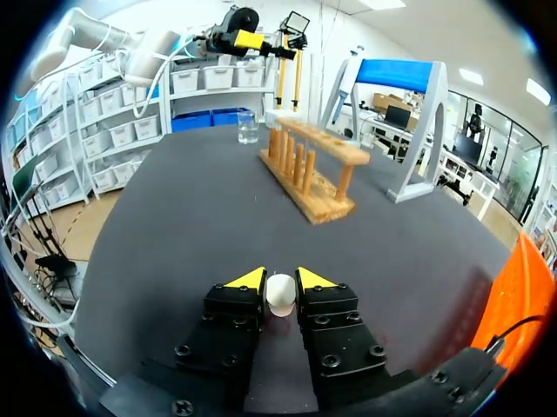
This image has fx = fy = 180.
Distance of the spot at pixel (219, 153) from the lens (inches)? 16.3in.
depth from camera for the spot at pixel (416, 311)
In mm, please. 117mm.
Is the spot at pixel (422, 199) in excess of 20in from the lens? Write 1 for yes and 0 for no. 0
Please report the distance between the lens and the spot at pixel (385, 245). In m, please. 0.193m.
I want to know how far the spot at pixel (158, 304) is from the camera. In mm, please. 116mm.
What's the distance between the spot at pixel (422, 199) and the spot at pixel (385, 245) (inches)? 7.7in.
